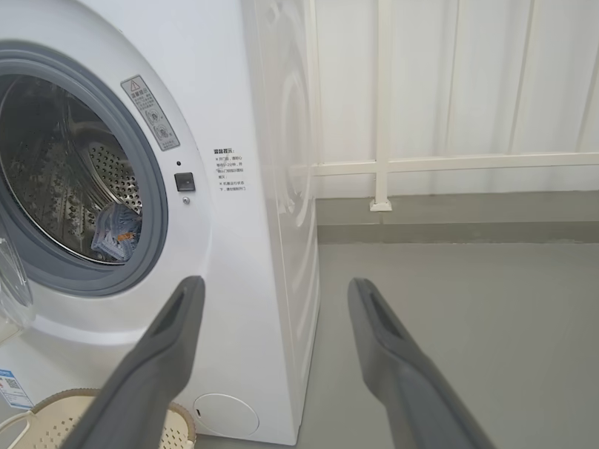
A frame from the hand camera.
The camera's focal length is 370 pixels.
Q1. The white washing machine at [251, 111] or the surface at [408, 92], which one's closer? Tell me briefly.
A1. Pretty sure it's the white washing machine at [251, 111].

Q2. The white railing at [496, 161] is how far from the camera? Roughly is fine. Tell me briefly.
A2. 1364 millimetres from the camera.

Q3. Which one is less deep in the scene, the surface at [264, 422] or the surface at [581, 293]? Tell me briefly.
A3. Should be the surface at [264, 422].

